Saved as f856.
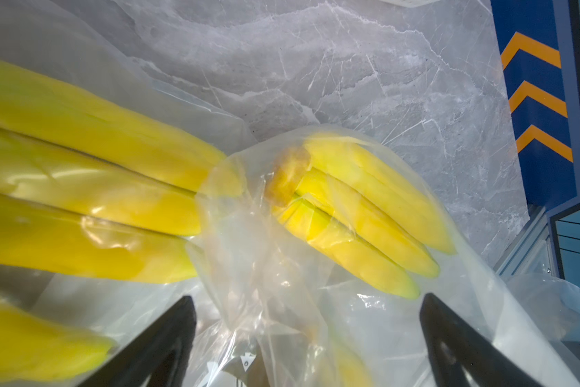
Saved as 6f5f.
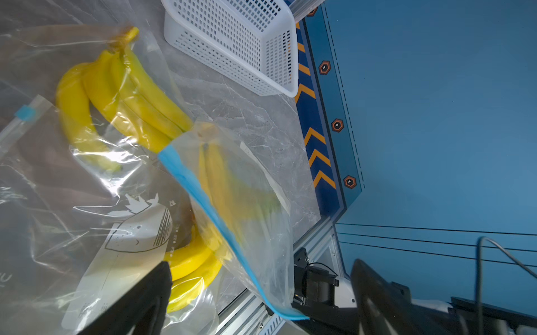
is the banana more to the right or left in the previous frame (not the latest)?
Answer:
Left.
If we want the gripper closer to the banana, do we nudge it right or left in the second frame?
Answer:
Left.
